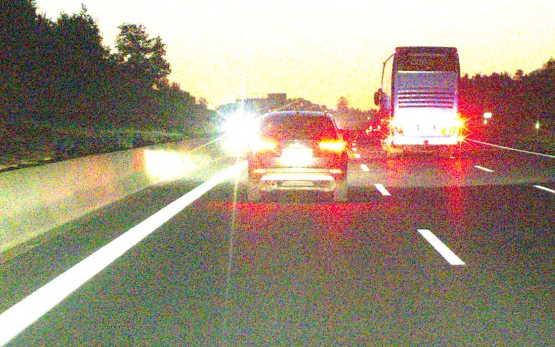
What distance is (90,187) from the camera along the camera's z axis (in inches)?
1176

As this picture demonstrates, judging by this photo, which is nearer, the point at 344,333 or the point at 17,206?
the point at 344,333

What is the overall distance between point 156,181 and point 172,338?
26206mm

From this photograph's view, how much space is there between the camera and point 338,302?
16835 mm

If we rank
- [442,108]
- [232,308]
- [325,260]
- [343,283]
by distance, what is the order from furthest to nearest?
[442,108], [325,260], [343,283], [232,308]

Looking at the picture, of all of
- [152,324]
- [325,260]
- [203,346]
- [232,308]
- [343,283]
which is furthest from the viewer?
[325,260]

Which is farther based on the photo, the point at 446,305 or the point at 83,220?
the point at 83,220

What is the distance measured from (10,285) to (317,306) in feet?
10.6

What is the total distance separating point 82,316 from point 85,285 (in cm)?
265

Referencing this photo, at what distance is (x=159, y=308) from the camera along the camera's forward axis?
16185 millimetres

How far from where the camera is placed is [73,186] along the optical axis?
27.8 m

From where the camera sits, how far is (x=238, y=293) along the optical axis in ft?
57.7

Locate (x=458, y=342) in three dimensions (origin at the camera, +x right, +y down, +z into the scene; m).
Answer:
(1.26, 1.17, 13.92)

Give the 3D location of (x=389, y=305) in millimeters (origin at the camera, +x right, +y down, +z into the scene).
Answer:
(916, 1080, 16471)

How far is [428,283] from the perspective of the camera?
61.3ft

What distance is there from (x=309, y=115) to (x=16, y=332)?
19510 mm

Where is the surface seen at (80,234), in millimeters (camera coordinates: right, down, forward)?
(-2485, 770, 25351)

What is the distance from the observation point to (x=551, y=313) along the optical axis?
1586 centimetres

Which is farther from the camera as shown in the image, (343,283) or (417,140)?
(417,140)

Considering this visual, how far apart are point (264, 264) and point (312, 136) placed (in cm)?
1226

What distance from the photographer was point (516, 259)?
21.8m

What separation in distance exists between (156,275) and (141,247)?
3.90 metres

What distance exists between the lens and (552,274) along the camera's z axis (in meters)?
19.5
